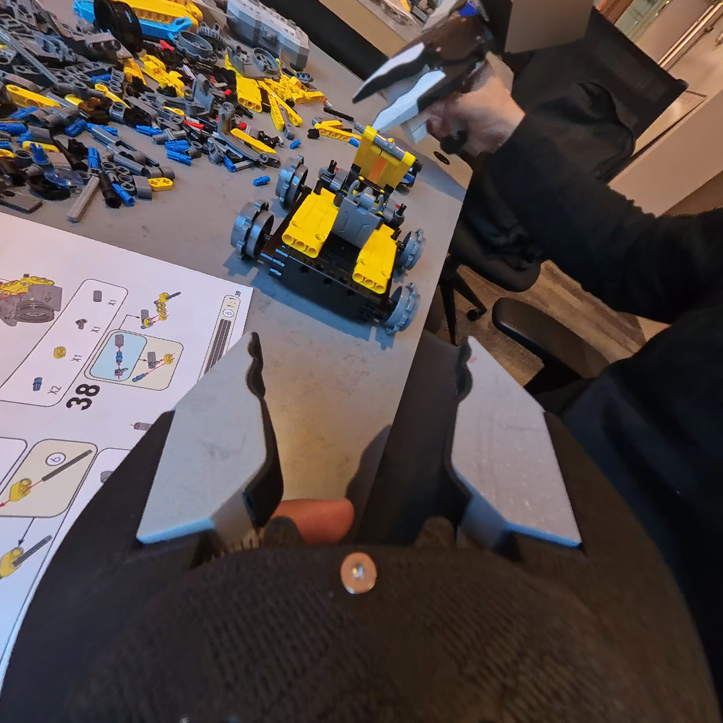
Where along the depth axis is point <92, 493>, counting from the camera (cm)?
Point <92, 493> sits about 10.5cm away.
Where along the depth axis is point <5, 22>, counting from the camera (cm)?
Point <5, 22> sits about 20.7cm away.
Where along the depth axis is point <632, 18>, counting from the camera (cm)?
Point <632, 18> sits about 484.6cm away.
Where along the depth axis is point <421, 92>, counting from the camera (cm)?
Point <421, 92> sits about 34.7cm away.
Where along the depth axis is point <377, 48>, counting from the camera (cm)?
Point <377, 48> sits about 51.8cm away.
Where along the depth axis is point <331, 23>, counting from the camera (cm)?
Point <331, 23> sits about 53.3cm away.
